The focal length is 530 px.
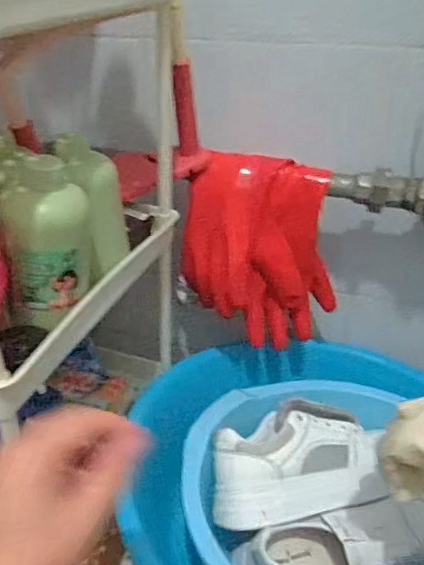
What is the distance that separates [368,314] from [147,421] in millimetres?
356

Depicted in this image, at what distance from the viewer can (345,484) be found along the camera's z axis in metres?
0.575

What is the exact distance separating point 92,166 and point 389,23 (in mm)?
375

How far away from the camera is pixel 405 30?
617 mm

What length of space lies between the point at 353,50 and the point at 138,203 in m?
0.295

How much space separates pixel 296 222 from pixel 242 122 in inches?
6.16

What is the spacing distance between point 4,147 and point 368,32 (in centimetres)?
41.7

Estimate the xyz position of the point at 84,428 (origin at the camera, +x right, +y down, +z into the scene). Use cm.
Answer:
(-6.8, 7.7, 27.0)

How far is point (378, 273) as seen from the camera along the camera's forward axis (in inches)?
28.89

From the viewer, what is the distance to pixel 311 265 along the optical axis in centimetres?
66.4

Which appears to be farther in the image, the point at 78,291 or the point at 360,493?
the point at 360,493

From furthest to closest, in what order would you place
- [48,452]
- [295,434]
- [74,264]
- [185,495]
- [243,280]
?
[243,280]
[295,434]
[185,495]
[74,264]
[48,452]

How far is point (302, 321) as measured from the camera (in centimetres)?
69.2

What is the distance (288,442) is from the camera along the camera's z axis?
1.902 ft

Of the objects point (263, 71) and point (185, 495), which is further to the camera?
point (263, 71)

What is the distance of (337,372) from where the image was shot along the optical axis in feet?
2.470

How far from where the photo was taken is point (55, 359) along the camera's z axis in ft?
1.298

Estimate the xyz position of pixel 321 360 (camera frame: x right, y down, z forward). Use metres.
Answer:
(0.151, 0.113, 0.760)

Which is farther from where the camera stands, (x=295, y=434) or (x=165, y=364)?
(x=165, y=364)

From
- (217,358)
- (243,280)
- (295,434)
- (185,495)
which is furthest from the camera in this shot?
(217,358)

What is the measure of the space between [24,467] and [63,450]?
0.021m

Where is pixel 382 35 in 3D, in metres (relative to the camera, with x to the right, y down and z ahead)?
(0.179, -0.262, 0.631)

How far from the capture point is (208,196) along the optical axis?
0.636 metres
